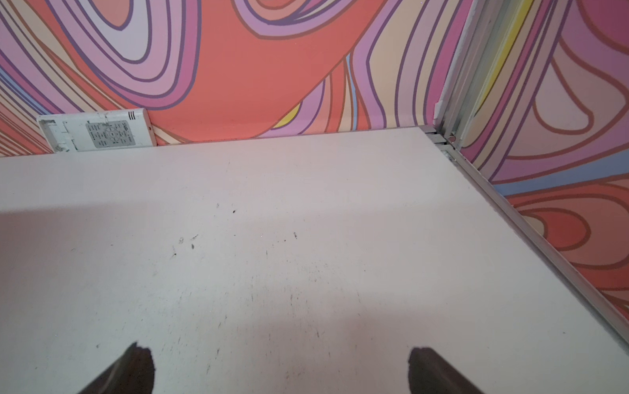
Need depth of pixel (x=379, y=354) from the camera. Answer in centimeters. 17.8
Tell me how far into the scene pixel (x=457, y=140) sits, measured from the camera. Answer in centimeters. 44.8
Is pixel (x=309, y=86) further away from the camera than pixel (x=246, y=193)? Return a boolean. true
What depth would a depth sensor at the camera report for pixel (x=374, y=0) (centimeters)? 35.7
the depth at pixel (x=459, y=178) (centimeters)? 32.5
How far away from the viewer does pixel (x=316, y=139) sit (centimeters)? 39.0
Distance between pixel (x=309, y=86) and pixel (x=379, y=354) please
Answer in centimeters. 33.8
